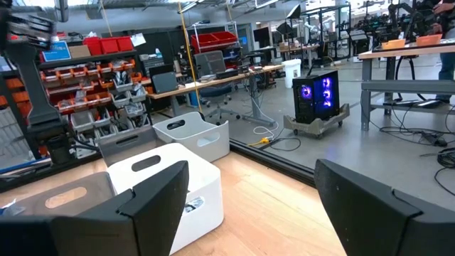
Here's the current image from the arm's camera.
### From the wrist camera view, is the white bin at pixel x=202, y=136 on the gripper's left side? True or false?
true

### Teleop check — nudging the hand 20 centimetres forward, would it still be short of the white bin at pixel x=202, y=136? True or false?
true

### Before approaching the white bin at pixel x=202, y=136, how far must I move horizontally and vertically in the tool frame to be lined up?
left by 7.0 centimetres / down by 14.2 centimetres

